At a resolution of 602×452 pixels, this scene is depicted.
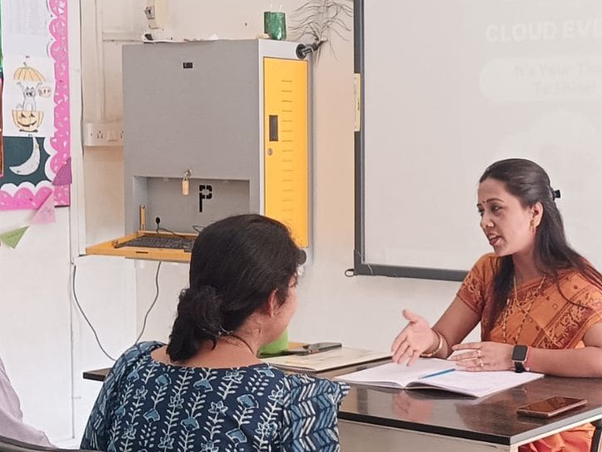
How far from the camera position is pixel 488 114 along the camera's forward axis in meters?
4.00

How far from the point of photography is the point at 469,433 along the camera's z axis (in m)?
2.01

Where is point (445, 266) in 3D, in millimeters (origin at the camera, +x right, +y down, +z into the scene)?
(518, 146, 4119)

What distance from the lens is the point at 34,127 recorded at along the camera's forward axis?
4.58 m

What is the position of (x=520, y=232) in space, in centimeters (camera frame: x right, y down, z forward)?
(54, 2, 282)

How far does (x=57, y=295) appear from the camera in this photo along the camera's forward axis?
4714 millimetres

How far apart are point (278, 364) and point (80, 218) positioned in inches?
93.3

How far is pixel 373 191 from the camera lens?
4.28 meters

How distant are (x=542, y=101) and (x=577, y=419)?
1939 mm

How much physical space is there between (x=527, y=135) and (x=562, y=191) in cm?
23

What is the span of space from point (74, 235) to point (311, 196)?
1.02 meters

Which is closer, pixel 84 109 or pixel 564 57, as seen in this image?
pixel 564 57

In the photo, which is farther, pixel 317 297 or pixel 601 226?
pixel 317 297

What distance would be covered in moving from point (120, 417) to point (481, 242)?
2409 mm

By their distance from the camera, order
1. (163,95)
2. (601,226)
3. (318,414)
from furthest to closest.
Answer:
(163,95), (601,226), (318,414)

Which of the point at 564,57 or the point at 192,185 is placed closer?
the point at 564,57

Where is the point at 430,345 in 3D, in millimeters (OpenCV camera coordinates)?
(314, 290, 2802)

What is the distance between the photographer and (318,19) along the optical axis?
4.43 metres

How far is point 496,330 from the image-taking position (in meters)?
2.88

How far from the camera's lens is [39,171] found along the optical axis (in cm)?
462

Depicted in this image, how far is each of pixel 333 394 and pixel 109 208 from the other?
3.25 meters

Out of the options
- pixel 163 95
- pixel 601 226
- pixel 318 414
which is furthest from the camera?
pixel 163 95

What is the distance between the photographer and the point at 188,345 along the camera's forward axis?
1809 mm
